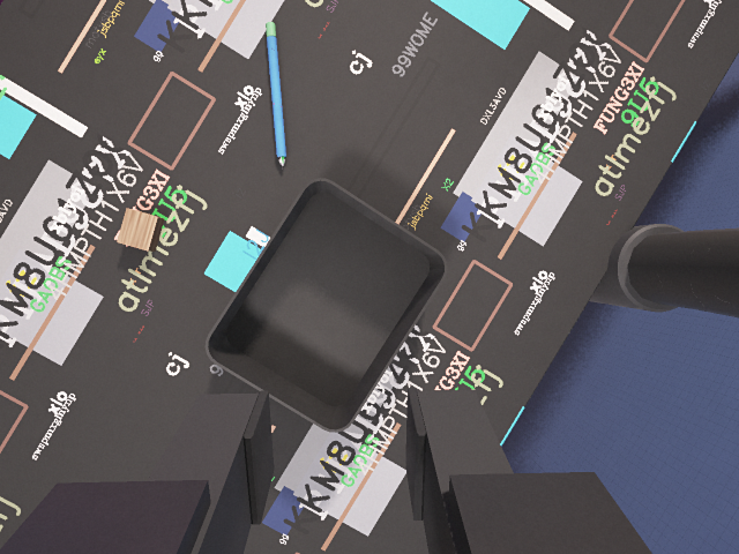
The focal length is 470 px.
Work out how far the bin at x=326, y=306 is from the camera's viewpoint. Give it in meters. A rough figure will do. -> approx. 0.47 m
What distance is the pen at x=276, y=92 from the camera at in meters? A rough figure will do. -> approx. 0.45 m
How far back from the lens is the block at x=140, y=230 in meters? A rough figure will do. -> approx. 0.44 m
